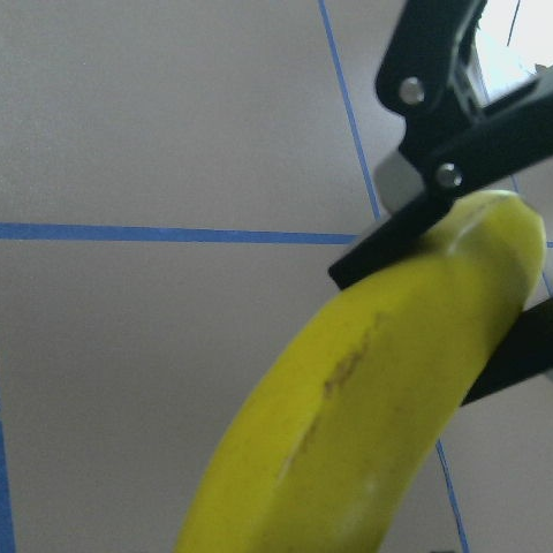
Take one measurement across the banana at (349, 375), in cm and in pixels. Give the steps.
Real span: about 4.2 cm
Edge pixels: (292, 341), (440, 431)
Span in the image = sqrt((440 - 292)^2 + (431 - 341)^2) = 173 px
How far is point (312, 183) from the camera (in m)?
0.51
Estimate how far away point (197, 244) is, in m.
0.40
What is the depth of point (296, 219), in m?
0.48
